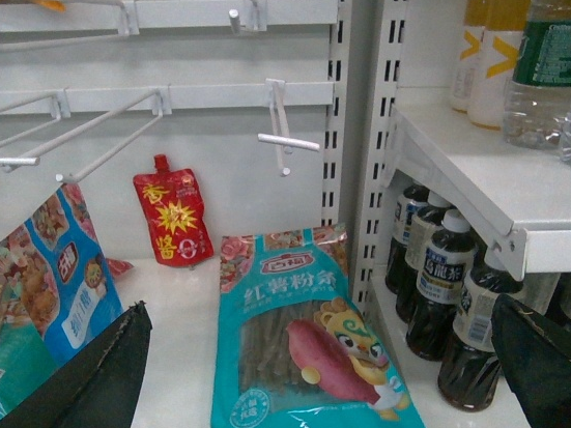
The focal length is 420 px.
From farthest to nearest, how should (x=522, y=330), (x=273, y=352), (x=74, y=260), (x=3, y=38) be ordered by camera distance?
(x=3, y=38), (x=273, y=352), (x=74, y=260), (x=522, y=330)

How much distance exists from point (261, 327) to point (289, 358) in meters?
0.066

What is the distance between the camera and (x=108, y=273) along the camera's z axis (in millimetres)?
452

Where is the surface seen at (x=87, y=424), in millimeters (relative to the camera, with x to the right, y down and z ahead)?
(-34, 37, 70)

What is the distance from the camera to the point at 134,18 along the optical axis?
0.490m

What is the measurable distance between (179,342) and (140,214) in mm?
231

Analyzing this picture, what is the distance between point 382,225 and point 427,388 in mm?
267

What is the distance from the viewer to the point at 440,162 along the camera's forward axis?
409 mm

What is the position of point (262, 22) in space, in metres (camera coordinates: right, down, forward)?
(-0.028, -0.229, 0.504)

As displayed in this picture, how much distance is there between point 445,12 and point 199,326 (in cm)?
51.6

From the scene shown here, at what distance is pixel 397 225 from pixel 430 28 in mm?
276

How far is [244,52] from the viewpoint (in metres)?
0.546

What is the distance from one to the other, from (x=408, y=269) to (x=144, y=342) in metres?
0.545

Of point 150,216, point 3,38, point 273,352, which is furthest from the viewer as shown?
point 150,216

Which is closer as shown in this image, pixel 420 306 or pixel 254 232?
pixel 420 306

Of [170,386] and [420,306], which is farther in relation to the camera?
[420,306]

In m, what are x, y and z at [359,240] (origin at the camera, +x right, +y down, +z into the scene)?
(0.124, 0.046, 0.707)

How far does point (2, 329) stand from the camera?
453mm

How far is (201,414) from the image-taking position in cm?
42.0

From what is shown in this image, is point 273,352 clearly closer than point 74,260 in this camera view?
No

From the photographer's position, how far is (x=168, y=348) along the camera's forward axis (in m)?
0.505

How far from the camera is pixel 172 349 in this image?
1.650ft

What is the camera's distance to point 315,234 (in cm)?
66.2
